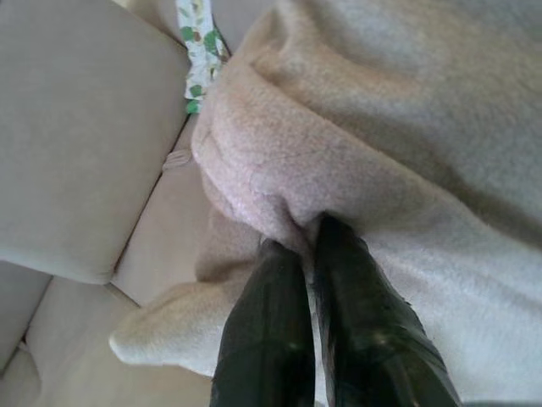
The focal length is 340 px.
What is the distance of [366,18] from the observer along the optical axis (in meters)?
0.07

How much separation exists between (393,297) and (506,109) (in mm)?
43

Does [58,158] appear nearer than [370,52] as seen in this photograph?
No

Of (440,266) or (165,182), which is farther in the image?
(165,182)

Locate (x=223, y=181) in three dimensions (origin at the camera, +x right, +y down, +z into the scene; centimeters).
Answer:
(-1.1, -0.6, 8.2)

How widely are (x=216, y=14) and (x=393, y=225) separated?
0.70 m

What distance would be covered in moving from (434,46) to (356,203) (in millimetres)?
36

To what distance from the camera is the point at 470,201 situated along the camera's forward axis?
0.08 m

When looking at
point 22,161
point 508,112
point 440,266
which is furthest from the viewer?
point 22,161

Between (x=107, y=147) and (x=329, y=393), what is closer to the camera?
(x=329, y=393)

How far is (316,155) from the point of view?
2.71 inches

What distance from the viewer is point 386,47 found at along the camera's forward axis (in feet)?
0.24

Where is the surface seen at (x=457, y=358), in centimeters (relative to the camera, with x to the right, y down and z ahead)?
(6.8, 5.5, 12.4)

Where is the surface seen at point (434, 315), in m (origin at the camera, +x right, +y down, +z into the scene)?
(0.052, 0.034, 0.109)

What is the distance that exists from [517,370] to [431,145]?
103 millimetres

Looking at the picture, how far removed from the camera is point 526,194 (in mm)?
78

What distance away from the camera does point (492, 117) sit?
0.223 ft

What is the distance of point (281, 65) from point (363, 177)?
31 millimetres

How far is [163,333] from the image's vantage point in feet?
0.34

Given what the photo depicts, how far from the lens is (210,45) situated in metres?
0.70

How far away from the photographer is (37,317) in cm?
97.2

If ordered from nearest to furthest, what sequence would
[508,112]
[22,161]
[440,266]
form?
[508,112], [440,266], [22,161]

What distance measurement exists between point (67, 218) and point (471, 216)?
75.9 cm
